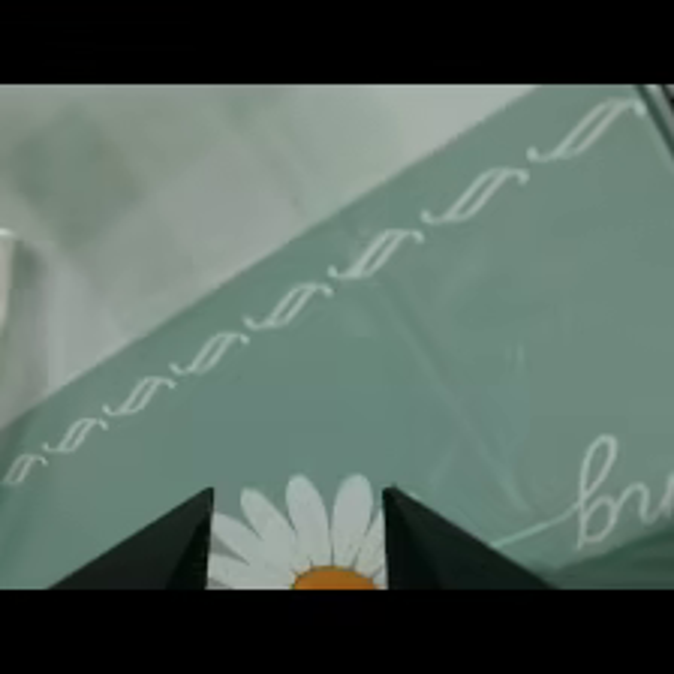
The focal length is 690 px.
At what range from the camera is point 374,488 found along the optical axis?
283mm

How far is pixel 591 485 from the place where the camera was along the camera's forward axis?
26.4 cm

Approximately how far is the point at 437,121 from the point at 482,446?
0.120 metres

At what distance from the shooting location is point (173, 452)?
0.291 meters

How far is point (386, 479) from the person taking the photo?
281 millimetres

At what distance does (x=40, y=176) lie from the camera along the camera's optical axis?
264 mm

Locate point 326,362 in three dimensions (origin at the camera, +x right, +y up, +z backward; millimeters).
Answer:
(13, 5, -264)

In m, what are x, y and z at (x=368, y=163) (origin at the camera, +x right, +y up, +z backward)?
(0.026, 0.072, -0.237)

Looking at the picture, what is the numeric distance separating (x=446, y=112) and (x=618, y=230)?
2.78 inches

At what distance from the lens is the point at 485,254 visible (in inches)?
9.55

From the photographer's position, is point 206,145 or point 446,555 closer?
point 446,555

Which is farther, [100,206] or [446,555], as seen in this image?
[100,206]

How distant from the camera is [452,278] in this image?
247mm

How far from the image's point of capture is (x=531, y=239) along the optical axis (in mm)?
242

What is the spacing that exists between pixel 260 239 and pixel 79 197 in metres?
0.072

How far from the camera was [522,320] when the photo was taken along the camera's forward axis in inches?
9.69

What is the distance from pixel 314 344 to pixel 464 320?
5.6 centimetres

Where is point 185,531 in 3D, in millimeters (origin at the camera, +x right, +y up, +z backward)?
(-25, -36, -160)

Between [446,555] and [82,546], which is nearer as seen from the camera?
[446,555]

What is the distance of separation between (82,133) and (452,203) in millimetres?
138

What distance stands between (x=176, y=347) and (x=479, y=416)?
12.1 cm
